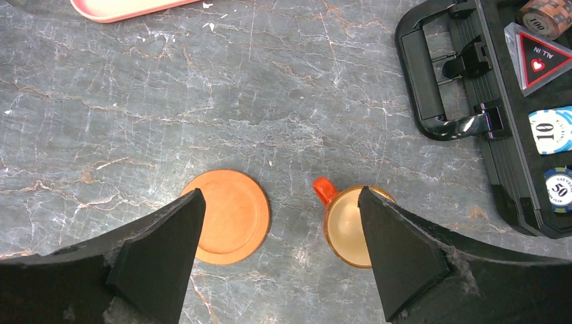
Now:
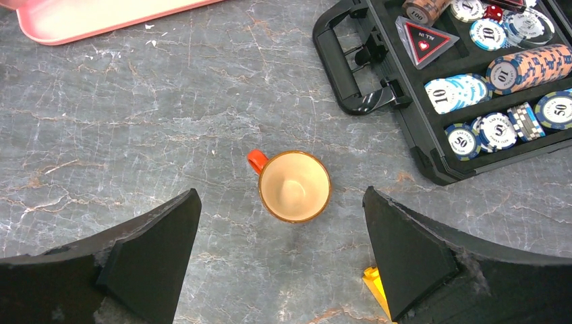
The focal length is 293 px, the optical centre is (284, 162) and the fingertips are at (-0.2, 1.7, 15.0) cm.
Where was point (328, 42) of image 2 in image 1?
[414, 46]
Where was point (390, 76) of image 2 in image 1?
[488, 102]
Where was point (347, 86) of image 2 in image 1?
[430, 103]
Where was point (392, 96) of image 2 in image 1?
[486, 127]
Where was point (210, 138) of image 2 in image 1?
[268, 147]
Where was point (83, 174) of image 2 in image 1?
[134, 173]
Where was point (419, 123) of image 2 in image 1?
[515, 165]
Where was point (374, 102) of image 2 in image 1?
[462, 131]
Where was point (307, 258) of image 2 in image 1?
[360, 290]
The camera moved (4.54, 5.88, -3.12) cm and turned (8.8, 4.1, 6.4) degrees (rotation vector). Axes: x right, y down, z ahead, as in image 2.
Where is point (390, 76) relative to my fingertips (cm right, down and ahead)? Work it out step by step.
In image 1: (488, 102)
Lens distortion: small
Corrected for the turn = (488, 102) rotated by (-8.8, -4.1, -6.4) degrees = (449, 130)
Parallax in x = 449 - 390 = 59 px
Pixels from centre = 449 - 284 = 165 px
Depth = (focal length * move right - pixels from centre * move ahead) / parallax = (293 * 4.54 - 165 * (-3.12)) / 59 = (1330.22 - (-514.8)) / 59 = 1845.02 / 59 = 31.3 cm
Right of the camera ~ 11.4 cm
Down from the camera ~ -9.3 cm
From the fingertips = (right, down, depth) - fingertips = (11.4, -9.3, 31.3) - (-0.2, 1.7, 15.0) = (11.6, -11.0, 16.3) cm
Between the fingers? no
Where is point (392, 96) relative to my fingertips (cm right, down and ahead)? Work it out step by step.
In image 1: (486, 127)
Lens distortion: small
Corrected for the turn = (486, 127) rotated by (-8.8, -4.1, -6.4) degrees = (452, 153)
Parallax in x = 452 - 392 = 60 px
Pixels from centre = 452 - 284 = 168 px
Depth = (focal length * move right - pixels from centre * move ahead) / parallax = (293 * 4.54 - 168 * (-3.12)) / 60 = (1330.22 - (-524.16)) / 60 = 1854.38 / 60 = 30.9 cm
Right of the camera = (x - centre x) * depth / focal length = (392 - 284) * 30.9 / 293 = 11.4 cm
Down from the camera = (y - centre y) * depth / focal length = (96 - 162) * 30.9 / 293 = -7.0 cm
From the fingertips = (right, down, depth) - fingertips = (11.4, -7.0, 30.9) - (-0.2, 1.7, 15.0) = (11.6, -8.7, 15.9) cm
Between the fingers? no
